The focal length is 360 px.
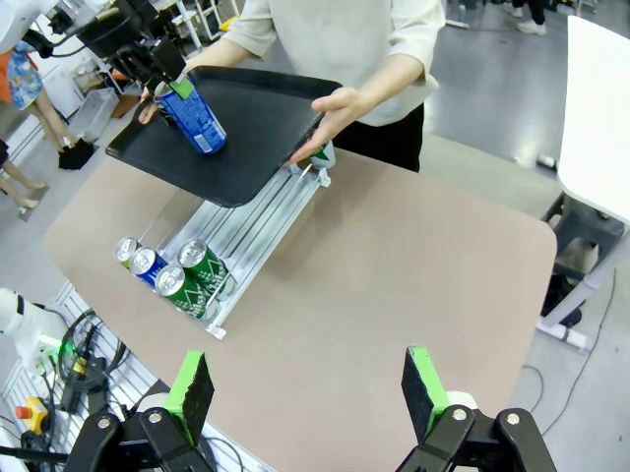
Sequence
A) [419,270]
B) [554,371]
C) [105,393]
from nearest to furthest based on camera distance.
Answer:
[419,270], [105,393], [554,371]

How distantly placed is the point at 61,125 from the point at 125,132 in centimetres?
253.6

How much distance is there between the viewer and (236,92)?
0.63 meters

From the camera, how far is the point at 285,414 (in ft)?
1.65

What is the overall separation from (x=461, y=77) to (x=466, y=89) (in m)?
0.16

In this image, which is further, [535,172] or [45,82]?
[45,82]

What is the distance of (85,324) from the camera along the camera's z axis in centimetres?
82.5

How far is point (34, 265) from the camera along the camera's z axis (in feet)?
6.86

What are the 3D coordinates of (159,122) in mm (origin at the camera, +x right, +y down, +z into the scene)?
(-310, -241, 639)

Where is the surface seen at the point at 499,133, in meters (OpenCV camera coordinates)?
(1.109, -0.662, 1.886)

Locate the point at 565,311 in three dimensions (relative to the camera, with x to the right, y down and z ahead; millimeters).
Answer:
(993, 271, 1156)

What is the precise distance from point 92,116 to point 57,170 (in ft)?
1.95

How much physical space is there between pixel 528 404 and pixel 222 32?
3.75 meters

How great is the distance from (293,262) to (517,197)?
1506 mm

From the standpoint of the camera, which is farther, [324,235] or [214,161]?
[324,235]

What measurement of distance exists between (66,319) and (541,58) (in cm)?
341.4

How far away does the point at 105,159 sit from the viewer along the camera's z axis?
964 mm

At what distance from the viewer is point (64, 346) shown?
775mm

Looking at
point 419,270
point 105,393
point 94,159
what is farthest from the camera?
point 94,159

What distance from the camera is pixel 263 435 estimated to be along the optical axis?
1.608 feet

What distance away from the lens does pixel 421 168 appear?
1.84m

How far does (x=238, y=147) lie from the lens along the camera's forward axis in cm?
53.7
